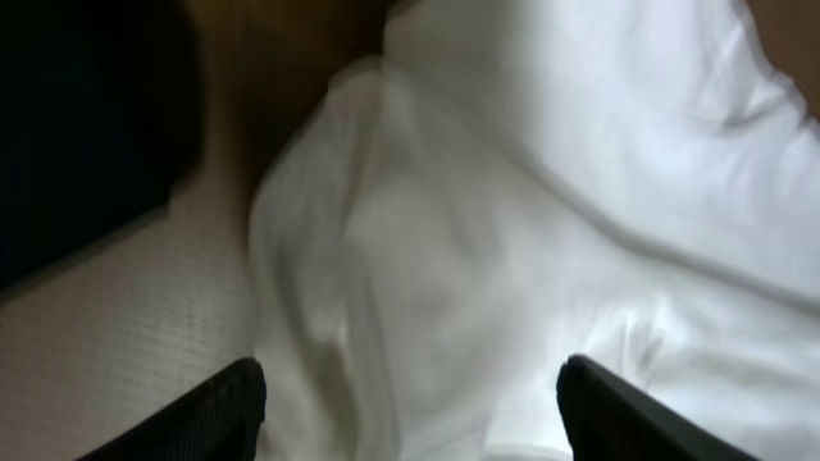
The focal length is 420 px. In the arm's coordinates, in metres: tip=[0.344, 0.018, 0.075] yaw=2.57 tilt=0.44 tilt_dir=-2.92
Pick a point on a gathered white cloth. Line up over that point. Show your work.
Gathered white cloth: at (540, 197)
Going straight down, the gripper lands at: (346, 281)
Gap right in the picture ≈ 0.092 m
Gap up in the picture ≈ 0.035 m
Picture right, in the arm's axes = (cos(yaw), sin(yaw)) = (cos(2.57), sin(2.57)) = (-0.841, 0.541)
Picture up, in the arm's axes = (-sin(yaw), cos(yaw)) = (-0.541, -0.841)
Move = gap right × picture right + gap up × picture up = 0.092 × (-0.841, 0.541) + 0.035 × (-0.541, -0.841) = (-0.096, 0.020) m
New position = tip + move = (0.344, 0.018) + (-0.096, 0.020) = (0.248, 0.038) m
Distance to move = √((-0.096)² + 0.020²) = 0.098 m
Lined up before the move (within 0.02 m)? 0.098 ≥ 0.02, so no
